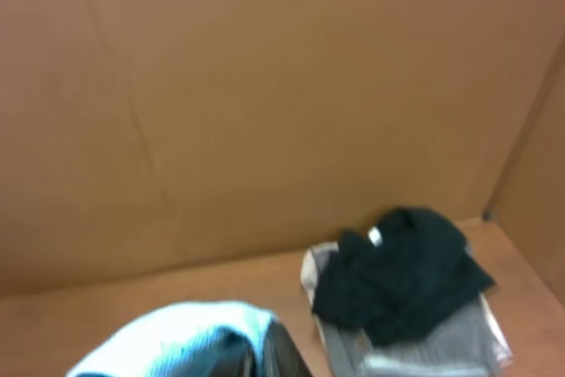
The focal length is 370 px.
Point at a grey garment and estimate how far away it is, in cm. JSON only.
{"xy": [400, 371], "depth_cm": 55.4}
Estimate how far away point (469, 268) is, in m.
0.58
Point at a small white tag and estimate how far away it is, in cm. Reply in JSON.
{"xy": [373, 235], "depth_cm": 62.8}
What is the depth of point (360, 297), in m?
0.56
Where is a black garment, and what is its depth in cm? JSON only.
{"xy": [394, 286], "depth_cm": 57.6}
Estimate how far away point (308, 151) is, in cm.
62.2
